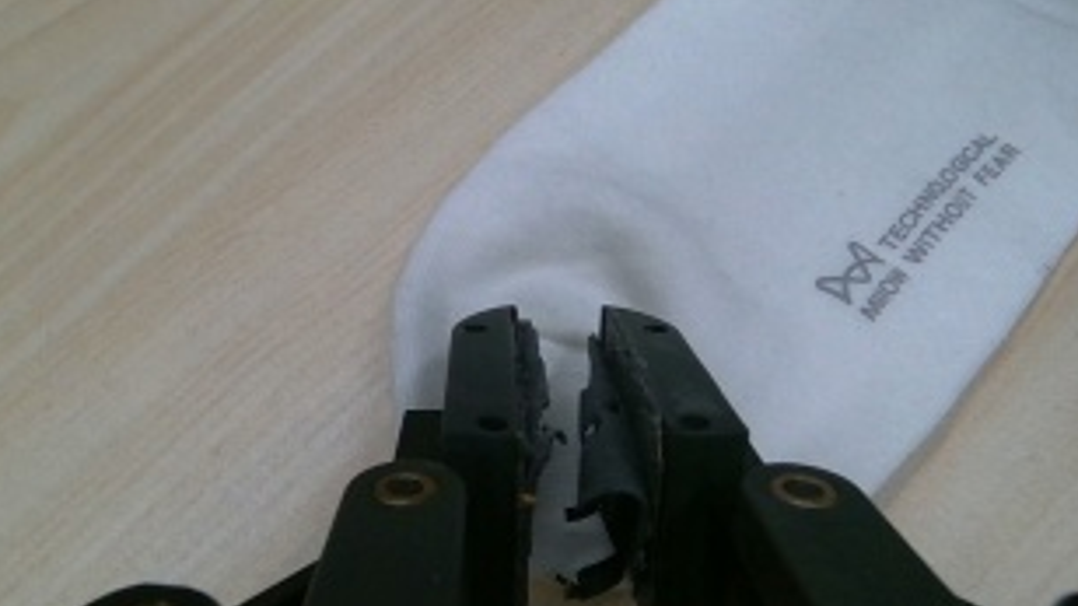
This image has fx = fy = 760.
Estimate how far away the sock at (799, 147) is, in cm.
13.5
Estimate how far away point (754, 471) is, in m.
0.073
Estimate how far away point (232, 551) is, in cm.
11.2
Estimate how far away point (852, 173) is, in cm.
13.0
